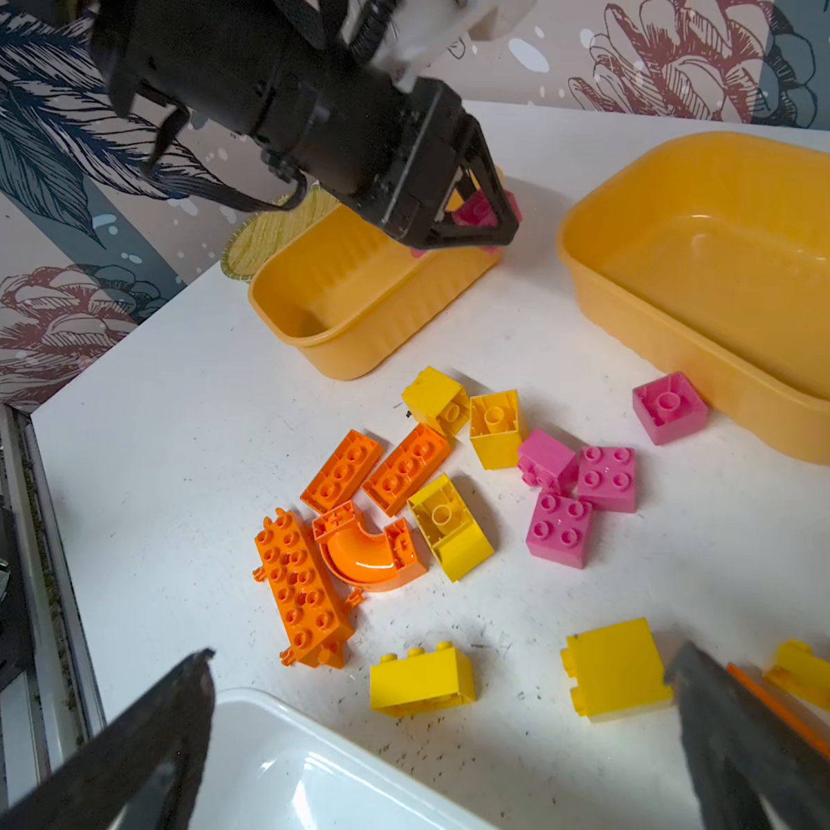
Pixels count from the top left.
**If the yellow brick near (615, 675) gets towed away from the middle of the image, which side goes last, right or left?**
Left.

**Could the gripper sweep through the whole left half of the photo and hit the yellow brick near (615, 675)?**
No.

